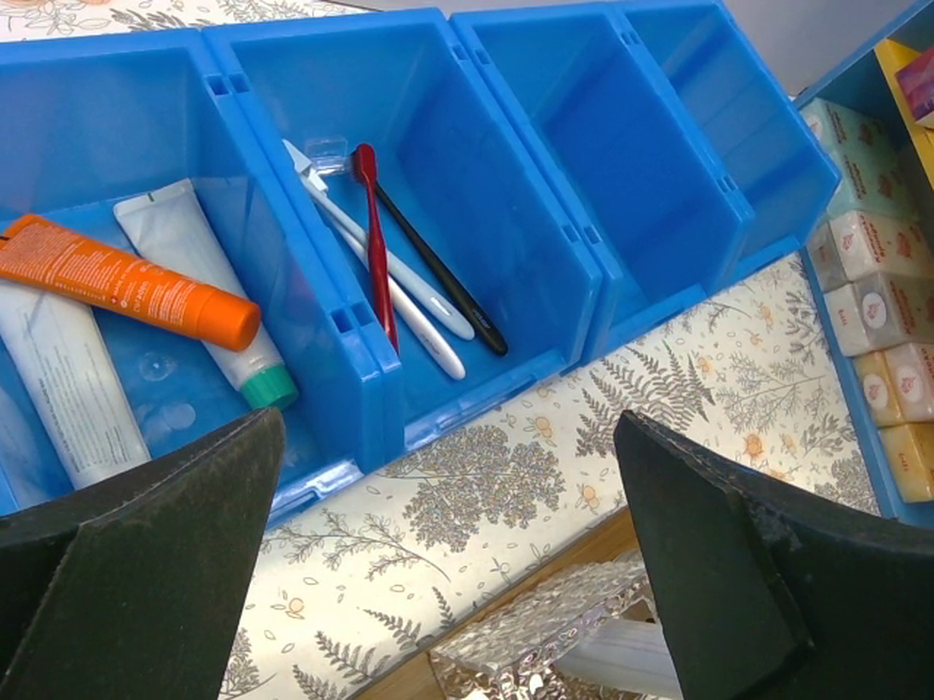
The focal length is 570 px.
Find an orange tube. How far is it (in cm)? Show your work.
Location: (132, 277)
Endpoints: (119, 314), (137, 257)
Apparent span = sqrt((137 - 119)^2 + (314 - 257)^2) = 60 px
Physical span ≈ 3.2 cm
Depth = focal length * physical span / apparent span = 570 * 3.2 / 60 = 30.4 cm
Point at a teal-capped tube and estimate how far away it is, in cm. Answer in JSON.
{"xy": [186, 234], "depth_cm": 34.2}
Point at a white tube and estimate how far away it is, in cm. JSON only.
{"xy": [59, 379], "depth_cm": 28.6}
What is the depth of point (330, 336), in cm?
26.4
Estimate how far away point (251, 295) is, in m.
0.342
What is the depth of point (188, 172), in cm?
35.6
